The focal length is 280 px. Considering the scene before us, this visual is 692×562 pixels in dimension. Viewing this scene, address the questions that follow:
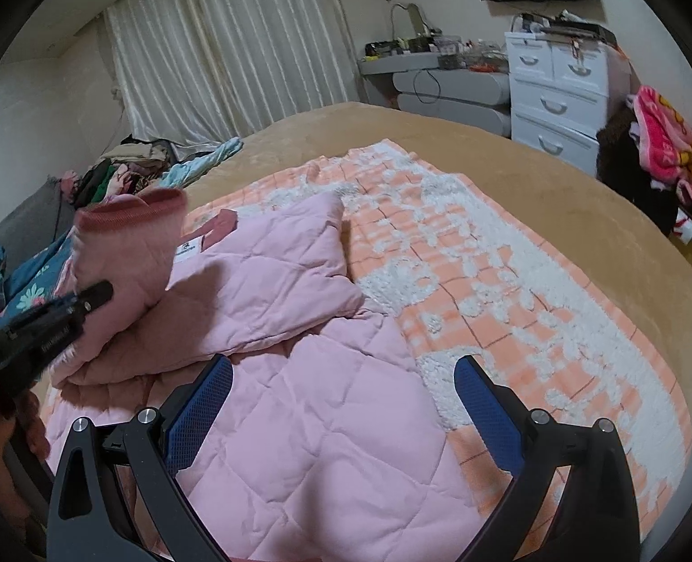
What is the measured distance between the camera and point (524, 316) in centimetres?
20.1

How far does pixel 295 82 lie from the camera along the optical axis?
6.640ft

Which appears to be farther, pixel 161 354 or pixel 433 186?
pixel 433 186

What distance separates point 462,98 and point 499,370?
1556 mm

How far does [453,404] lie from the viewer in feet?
0.554

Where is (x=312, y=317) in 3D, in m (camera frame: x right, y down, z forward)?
(-0.028, 0.030, 0.224)

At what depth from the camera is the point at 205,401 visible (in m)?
0.082

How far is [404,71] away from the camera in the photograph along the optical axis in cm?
155.4

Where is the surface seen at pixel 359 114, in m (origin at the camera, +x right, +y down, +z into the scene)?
(0.056, -0.673, 0.965)

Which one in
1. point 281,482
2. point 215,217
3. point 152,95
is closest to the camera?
point 281,482

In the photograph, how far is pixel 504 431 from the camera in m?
0.064

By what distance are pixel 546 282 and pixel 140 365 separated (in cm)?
42.5

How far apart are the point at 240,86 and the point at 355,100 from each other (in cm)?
112.4

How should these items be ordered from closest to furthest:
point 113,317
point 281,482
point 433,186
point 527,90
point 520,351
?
point 281,482 → point 520,351 → point 113,317 → point 433,186 → point 527,90

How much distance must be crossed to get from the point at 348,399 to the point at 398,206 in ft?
0.914

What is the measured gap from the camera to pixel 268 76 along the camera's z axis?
6.287ft

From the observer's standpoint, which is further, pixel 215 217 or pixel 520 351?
pixel 215 217

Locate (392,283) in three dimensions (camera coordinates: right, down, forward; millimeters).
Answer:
(45, 2, 264)

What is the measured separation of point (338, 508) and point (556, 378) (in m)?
0.177

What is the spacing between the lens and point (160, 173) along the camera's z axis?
181.3cm

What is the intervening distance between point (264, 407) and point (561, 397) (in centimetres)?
22.4

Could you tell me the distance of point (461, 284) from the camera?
0.243m
